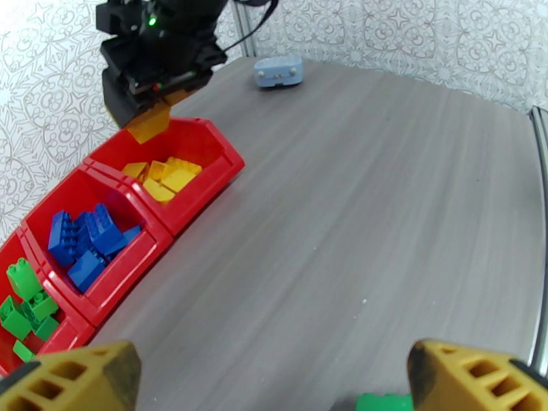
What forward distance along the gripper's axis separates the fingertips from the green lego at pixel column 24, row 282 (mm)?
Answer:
123 millimetres
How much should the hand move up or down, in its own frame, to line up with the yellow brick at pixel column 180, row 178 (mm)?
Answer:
36 millimetres down
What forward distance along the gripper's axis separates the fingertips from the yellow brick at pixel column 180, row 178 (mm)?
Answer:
269 millimetres
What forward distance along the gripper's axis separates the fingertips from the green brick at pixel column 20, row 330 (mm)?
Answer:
101 millimetres
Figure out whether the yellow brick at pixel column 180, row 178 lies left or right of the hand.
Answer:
left
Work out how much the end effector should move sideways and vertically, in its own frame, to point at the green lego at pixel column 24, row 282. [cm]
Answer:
25.9 centimetres left, 9.0 centimetres down
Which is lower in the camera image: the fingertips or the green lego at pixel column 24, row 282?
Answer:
the fingertips
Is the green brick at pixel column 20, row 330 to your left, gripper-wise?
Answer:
yes
